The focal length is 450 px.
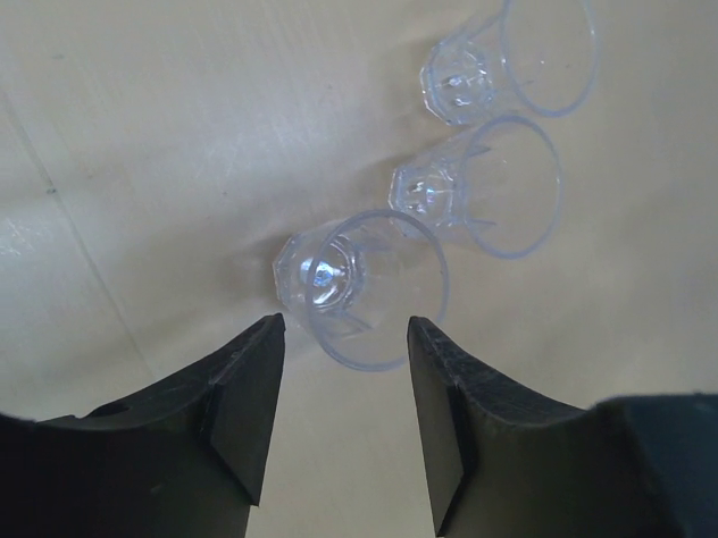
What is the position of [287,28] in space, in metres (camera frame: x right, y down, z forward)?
(-0.034, -0.114, 0.211)

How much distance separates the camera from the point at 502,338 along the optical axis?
0.298 meters

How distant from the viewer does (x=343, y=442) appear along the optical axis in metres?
0.249

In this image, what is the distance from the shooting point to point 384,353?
255 millimetres

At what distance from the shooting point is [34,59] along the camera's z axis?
0.555 feet

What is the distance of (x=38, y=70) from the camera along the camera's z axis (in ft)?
0.557

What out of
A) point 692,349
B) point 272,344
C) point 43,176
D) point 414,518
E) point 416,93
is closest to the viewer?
point 272,344

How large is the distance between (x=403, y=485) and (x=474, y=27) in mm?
279

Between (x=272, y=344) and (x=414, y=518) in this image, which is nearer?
(x=272, y=344)

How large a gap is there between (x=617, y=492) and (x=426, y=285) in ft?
0.760

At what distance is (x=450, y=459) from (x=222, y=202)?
16.3 centimetres

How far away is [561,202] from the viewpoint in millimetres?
310

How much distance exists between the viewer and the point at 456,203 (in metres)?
0.267

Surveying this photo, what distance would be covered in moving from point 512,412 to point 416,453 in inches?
8.91

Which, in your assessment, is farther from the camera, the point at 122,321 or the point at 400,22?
the point at 400,22

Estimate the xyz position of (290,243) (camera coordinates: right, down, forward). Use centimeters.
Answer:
(-3.4, -1.3, 22.2)

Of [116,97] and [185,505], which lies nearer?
[185,505]

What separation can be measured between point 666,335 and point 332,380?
0.331m

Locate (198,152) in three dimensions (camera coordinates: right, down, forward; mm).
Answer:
(-71, -52, 198)

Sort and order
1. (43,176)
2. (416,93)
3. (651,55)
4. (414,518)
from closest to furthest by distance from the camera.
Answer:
(43,176), (416,93), (414,518), (651,55)

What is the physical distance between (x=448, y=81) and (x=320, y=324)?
0.155 metres

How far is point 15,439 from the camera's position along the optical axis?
40 mm

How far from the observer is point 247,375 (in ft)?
0.334
